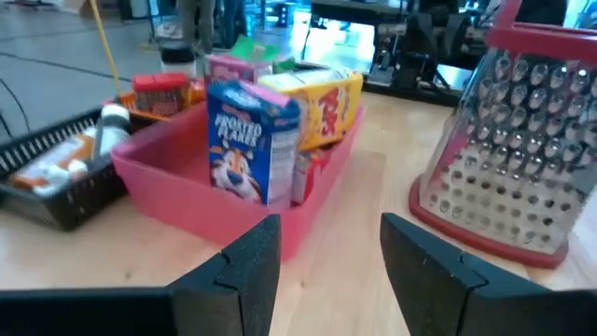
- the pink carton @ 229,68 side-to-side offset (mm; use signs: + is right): -91
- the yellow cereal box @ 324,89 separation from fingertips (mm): 232
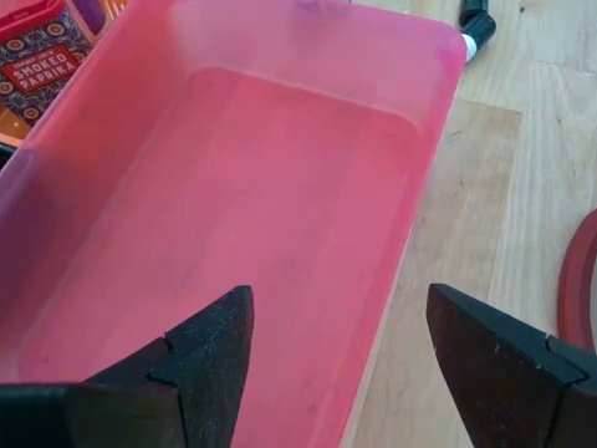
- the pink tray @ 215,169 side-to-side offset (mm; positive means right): -65
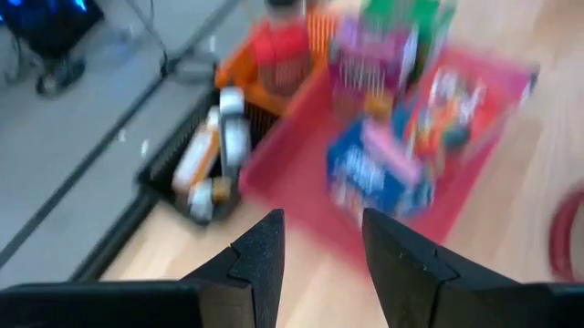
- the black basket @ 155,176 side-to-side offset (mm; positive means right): -169
